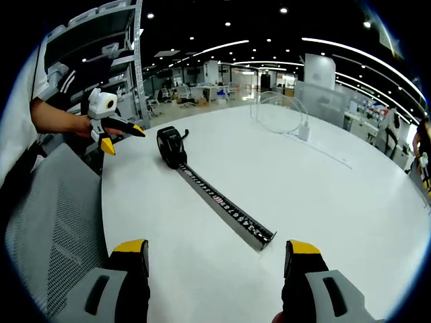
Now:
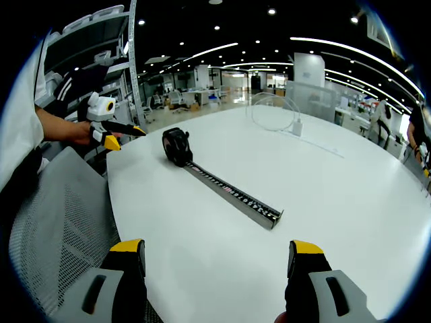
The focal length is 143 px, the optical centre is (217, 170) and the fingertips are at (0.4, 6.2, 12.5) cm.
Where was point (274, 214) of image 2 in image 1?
[266, 234]
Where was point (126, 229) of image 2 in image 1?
[114, 232]
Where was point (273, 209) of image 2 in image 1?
[266, 229]
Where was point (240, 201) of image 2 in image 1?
[229, 215]
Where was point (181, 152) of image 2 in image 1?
[174, 153]
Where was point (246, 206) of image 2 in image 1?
[236, 222]
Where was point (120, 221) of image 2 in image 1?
[107, 223]
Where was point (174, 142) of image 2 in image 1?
[167, 143]
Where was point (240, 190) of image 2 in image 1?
[232, 202]
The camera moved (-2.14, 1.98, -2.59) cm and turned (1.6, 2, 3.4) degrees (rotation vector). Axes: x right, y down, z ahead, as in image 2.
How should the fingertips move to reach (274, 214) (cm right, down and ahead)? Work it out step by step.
Same point in image 1: (266, 234)
Lens distortion: too large to triangulate
Depth by eye ≈ 18.8 cm
Right of the camera ≈ 8.3 cm
Down from the camera ≈ 6.3 cm
Offset = (right, down, depth) - fingertips = (8.3, 6.3, 18.8) - (0.4, 6.2, 12.5) = (7.9, 0.1, 6.3) cm
Between the fingers? no
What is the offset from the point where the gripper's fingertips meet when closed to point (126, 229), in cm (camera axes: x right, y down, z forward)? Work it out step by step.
Same point in image 1: (114, 232)
Lens distortion: too large to triangulate
Depth by eye ≈ 19.1 cm
Right of the camera ≈ -15.3 cm
Down from the camera ≈ 9.9 cm
Offset = (right, down, depth) - fingertips = (-15.3, 9.9, 19.1) - (0.4, 6.2, 12.5) = (-15.7, 3.7, 6.6) cm
Between the fingers? no
